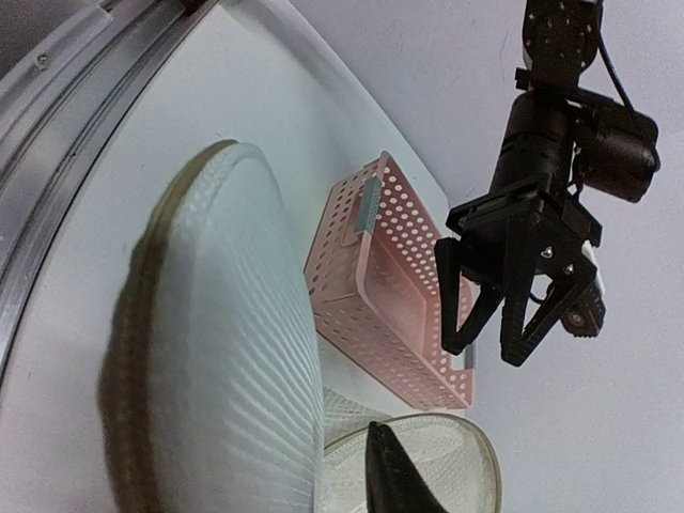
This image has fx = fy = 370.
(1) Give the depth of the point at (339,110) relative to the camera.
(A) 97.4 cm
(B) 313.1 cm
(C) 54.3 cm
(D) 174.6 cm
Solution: C
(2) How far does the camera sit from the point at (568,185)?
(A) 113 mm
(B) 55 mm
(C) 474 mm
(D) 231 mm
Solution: D
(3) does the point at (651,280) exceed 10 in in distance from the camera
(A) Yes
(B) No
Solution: A
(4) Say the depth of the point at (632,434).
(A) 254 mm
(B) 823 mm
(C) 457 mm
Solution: C
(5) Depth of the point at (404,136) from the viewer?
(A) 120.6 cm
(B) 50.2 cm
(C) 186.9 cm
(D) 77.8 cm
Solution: D
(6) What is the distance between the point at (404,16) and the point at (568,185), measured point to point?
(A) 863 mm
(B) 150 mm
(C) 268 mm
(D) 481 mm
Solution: D
